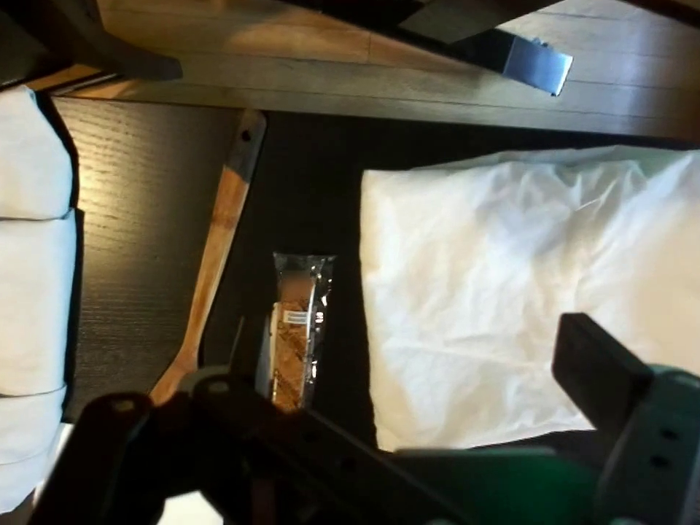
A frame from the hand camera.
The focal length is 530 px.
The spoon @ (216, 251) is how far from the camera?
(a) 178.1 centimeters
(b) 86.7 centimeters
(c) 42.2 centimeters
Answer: c
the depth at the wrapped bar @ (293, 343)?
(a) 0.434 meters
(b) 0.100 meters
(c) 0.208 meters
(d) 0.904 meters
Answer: a
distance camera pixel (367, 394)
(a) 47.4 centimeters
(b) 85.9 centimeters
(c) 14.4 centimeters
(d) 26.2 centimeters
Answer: a
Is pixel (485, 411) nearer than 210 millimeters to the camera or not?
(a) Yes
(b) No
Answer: b
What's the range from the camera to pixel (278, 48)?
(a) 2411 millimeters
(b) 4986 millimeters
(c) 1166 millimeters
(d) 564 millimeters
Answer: c
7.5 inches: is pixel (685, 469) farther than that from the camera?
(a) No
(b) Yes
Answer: a
